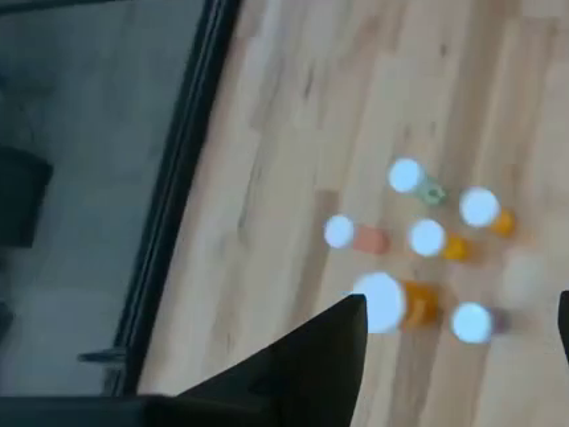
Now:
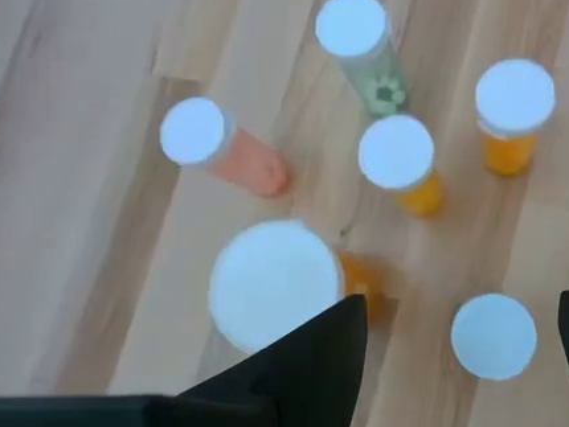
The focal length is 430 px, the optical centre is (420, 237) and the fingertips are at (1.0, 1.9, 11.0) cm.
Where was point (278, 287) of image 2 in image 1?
[377, 304]
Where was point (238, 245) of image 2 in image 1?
[357, 286]
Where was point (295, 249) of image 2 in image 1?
[382, 286]
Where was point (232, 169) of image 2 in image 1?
[357, 246]
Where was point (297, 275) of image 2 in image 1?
[382, 299]
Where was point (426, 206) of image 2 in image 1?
[456, 256]
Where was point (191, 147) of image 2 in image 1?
[338, 240]
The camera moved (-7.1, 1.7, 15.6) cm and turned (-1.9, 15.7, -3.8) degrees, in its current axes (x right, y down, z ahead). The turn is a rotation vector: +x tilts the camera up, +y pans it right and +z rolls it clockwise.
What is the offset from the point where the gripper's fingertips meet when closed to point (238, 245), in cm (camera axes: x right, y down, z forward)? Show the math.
In image 1: (357, 286)
Lens distortion: small, but the parallax is too slight for a reliable depth
Depth ≈ 14.4 cm
Right of the camera = (x − centre x) × depth ÷ focal length = (238 − 420) × 14.4 ÷ 430 = -6.1 cm
Down from the camera = (y − centre y) × depth ÷ focal length = (245 − 237) × 14.4 ÷ 430 = 0.3 cm
Offset = (right, down, depth) − fingertips = (-6.1, 0.3, 14.4) − (1.0, 1.9, 11.0) = (-7.1, -1.6, 3.4) cm
If I closed now, would that point be between the fingertips? no
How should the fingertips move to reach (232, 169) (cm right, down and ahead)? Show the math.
In image 1: (357, 246)
Lens distortion: small
With the camera's turn undone = (357, 246) rotated by (1.9, -15.7, 3.8) degrees = (228, 223)
Disparity in y = 223 − 169 = 54 px
Pixels from centre = 223 − 237 = -14 px
Depth = (focal length × move down − pixels from centre × move ahead) ÷ disparity = (430 × 1.7 − (-14) × 15.6) ÷ 54 = (731 − (-218.4)) ÷ 54 = 949.4 ÷ 54 = 17.6 cm
Right of the camera = (x − centre x) × depth ÷ focal length = (232 − 420) × 17.6 ÷ 430 = -7.7 cm
Down from the camera = (y − centre y) × depth ÷ focal length = (169 − 237) × 17.6 ÷ 430 = -2.8 cm
Offset = (right, down, depth) − fingertips = (-7.7, -2.8, 17.6) − (1.0, 1.9, 11.0) = (-8.7, -4.7, 6.6) cm
If I closed now, would that point be between the fingertips? no
